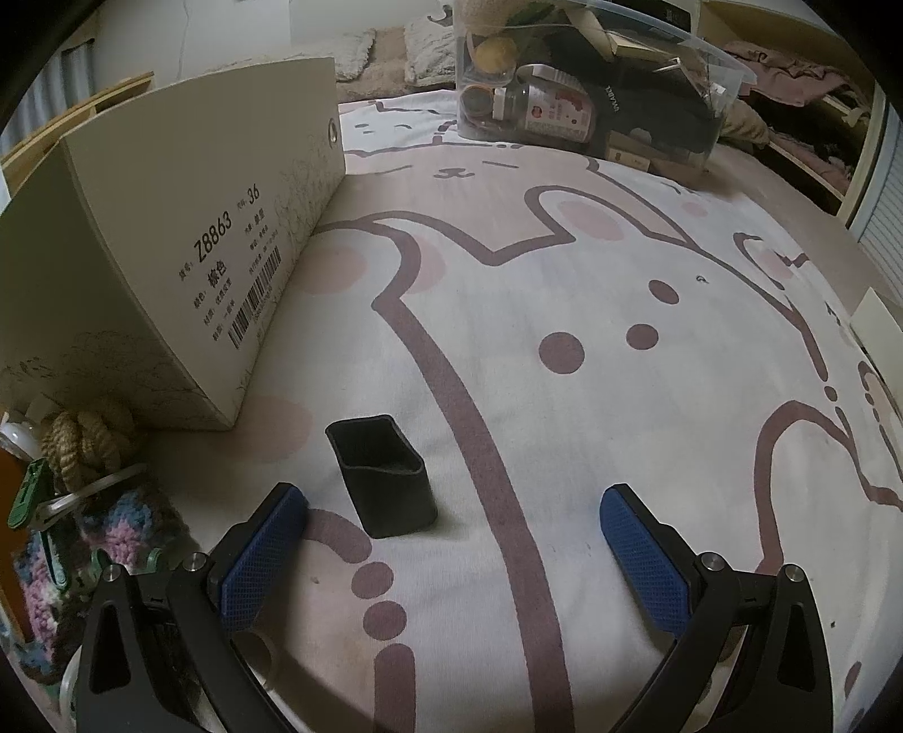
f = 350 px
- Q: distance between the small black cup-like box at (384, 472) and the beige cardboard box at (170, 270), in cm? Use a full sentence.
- The direct distance between the small black cup-like box at (384, 472) and the beige cardboard box at (170, 270) works out to 8.7 cm.
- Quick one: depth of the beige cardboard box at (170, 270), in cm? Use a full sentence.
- The beige cardboard box at (170, 270) appears at a camera distance of 7.2 cm.
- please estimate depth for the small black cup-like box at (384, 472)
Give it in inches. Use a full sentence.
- The camera sees the small black cup-like box at (384, 472) at a depth of 3.3 in.
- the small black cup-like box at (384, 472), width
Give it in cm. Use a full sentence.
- The width of the small black cup-like box at (384, 472) is 2.1 cm.
